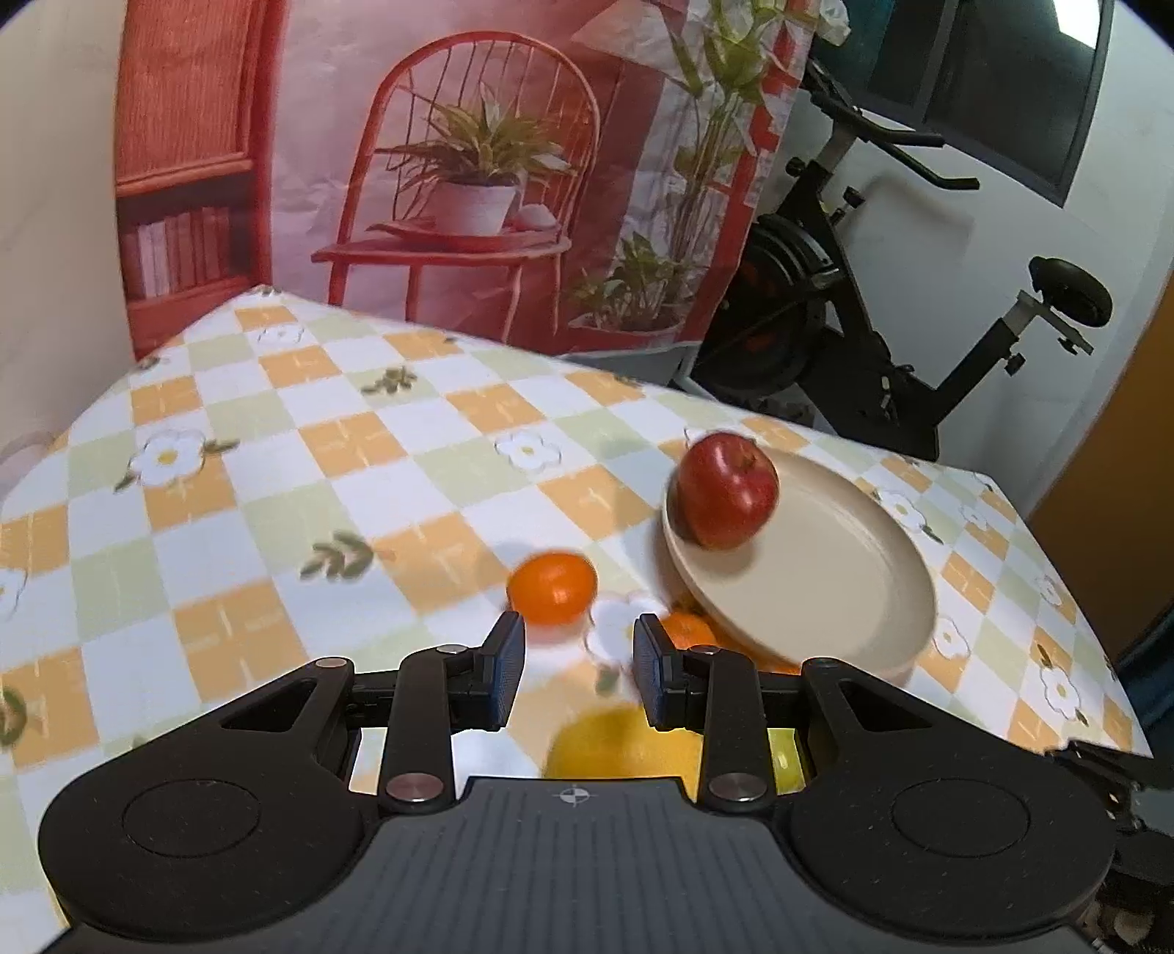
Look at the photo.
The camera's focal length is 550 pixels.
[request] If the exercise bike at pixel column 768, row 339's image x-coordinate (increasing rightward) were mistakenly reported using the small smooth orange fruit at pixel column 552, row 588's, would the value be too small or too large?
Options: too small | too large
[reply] too small
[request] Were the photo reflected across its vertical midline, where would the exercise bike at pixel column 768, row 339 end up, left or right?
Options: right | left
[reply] left
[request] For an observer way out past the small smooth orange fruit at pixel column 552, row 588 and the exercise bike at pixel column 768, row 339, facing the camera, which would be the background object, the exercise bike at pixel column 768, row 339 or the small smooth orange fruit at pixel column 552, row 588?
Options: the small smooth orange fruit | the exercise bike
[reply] the small smooth orange fruit
